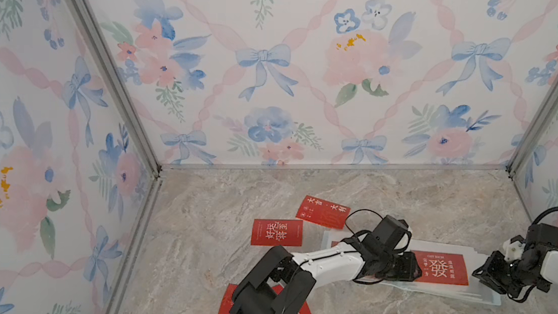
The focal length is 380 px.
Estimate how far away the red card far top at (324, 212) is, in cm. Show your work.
Endpoints: (301, 205), (347, 219)
Physical size ≈ 14.2 cm
Size in pixels = √((347 − 301)² + (219 − 205)²) = 48 px
Distance from the camera = focal length × physical size ÷ size in pixels = 380 × 14.2 ÷ 48 = 112.4 cm
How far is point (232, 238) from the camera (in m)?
1.057
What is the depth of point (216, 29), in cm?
92.5
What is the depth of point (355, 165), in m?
1.269
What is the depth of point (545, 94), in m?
1.056
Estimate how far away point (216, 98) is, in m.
1.072
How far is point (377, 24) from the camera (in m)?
0.917
